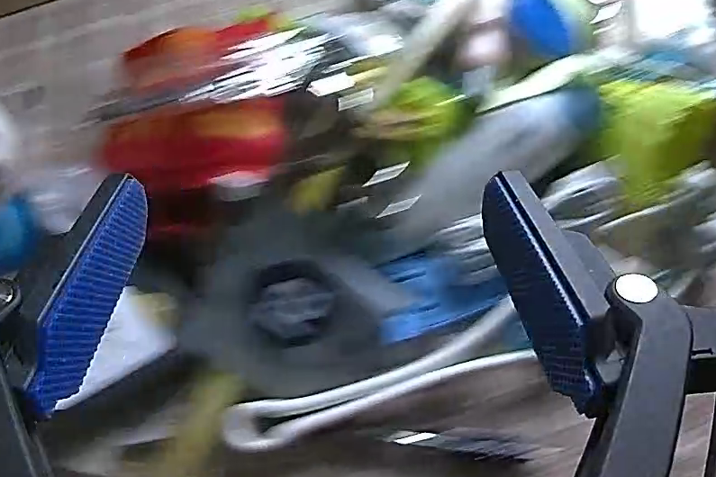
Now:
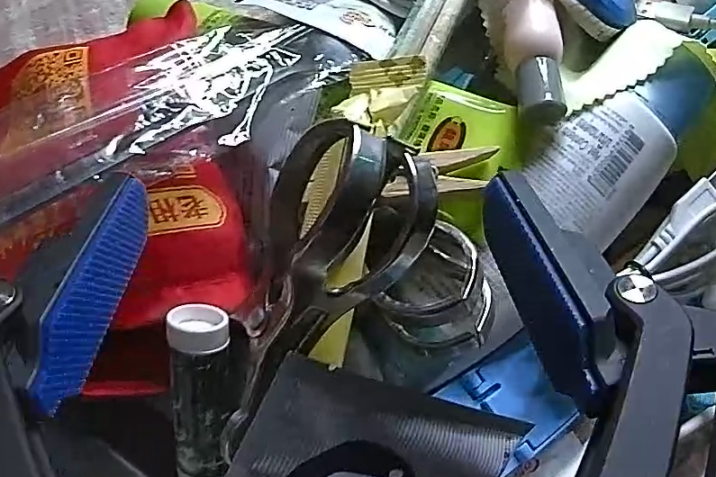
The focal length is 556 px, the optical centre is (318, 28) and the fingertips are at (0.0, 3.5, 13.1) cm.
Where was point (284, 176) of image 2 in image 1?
[310, 119]
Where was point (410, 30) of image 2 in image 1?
[405, 43]
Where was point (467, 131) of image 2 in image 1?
[425, 110]
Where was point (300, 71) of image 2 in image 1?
[334, 60]
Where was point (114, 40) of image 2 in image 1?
[223, 32]
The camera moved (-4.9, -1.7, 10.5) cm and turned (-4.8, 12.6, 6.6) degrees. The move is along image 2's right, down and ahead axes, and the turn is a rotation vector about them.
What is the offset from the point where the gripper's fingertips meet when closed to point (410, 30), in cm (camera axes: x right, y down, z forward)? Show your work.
In image 1: (405, 43)
Lens distortion: small
Without the rotation = (405, 43) rotated by (4.8, -12.6, -6.6) degrees = (281, -7)
Parallax in x = 281 - 410 = -129 px
Pixels from centre = 281 - 318 = -37 px
Depth = (focal length · move right - pixels from centre · move ahead) / parallax = (556 · (-4.9) - (-37) · 10.5) / (-129) = (-2724.4 - (-388.5)) / (-129) = -2335.9 / (-129) = 18.1 cm
Right of the camera = (x - centre x) · depth / focal length = (410 - 318) · 18.1 / 556 = 3.0 cm
Down from the camera = (y - centre y) · depth / focal length = (30 - 28) · 18.1 / 556 = 0.1 cm
Offset = (right, down, depth) - fingertips = (3.0, 0.1, 18.1) - (0.0, 3.5, 13.1) = (3.0, -3.4, 5.0) cm
Between the fingers? no
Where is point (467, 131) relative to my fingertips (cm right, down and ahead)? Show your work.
In image 1: (425, 110)
Lens distortion: small
Without the rotation = (425, 110) rotated by (4.8, -12.6, -6.6) degrees = (307, 56)
Parallax in x = 307 - 467 = -160 px
Pixels from centre = 307 - 318 = -11 px
Depth = (focal length · move right - pixels from centre · move ahead) / parallax = (556 · (-4.9) - (-11) · 10.5) / (-160) = (-2724.4 - (-115.5)) / (-160) = -2608.9 / (-160) = 16.3 cm
Right of the camera ≈ 4.5 cm
Down from the camera ≈ 3.1 cm
Offset = (right, down, depth) - fingertips = (4.5, 3.1, 16.3) - (0.0, 3.5, 13.1) = (4.5, -0.4, 3.2) cm
Between the fingers? no
